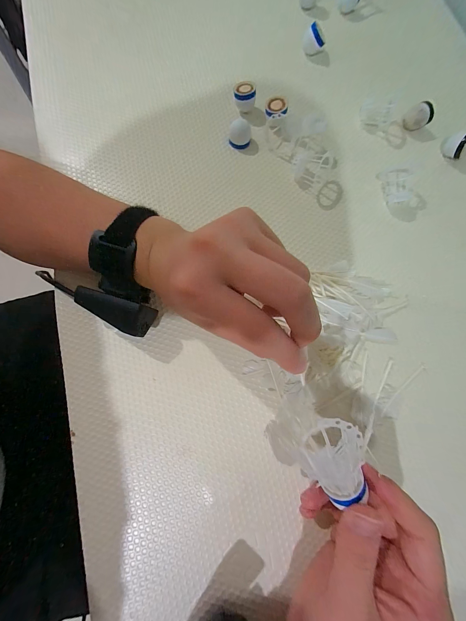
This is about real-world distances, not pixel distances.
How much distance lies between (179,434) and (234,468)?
0.059 m

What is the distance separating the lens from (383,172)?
0.984 ft

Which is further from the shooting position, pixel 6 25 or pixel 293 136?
pixel 6 25

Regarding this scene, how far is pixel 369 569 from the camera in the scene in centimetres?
13.7

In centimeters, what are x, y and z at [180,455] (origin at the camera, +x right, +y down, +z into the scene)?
(-4.9, 13.5, 22.6)

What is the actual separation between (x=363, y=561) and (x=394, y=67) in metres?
0.520

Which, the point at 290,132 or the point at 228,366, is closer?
the point at 228,366

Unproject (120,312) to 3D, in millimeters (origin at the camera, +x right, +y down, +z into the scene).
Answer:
(-101, 2, 216)

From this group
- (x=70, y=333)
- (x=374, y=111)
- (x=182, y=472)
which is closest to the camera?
(x=182, y=472)

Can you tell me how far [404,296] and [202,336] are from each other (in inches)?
8.78

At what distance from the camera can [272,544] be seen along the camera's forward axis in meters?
0.210

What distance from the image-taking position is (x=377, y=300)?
0.859ft

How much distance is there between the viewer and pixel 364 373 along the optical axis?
24.5 centimetres

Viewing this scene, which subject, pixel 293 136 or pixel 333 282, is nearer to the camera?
pixel 333 282

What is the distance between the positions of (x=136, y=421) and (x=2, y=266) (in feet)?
3.789

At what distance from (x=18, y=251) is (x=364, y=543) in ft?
1.187

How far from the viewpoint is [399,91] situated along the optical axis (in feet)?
1.038

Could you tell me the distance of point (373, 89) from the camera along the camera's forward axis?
12.66 inches

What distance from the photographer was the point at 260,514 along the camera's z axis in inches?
8.44

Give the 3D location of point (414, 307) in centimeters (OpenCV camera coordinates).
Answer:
(19.7, -0.3, 26.2)

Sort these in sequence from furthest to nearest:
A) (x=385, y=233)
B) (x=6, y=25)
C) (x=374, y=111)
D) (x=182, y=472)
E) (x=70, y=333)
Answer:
(x=6, y=25) → (x=374, y=111) → (x=385, y=233) → (x=70, y=333) → (x=182, y=472)

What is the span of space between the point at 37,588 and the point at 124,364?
1.015 ft

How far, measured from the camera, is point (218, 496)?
0.217 m
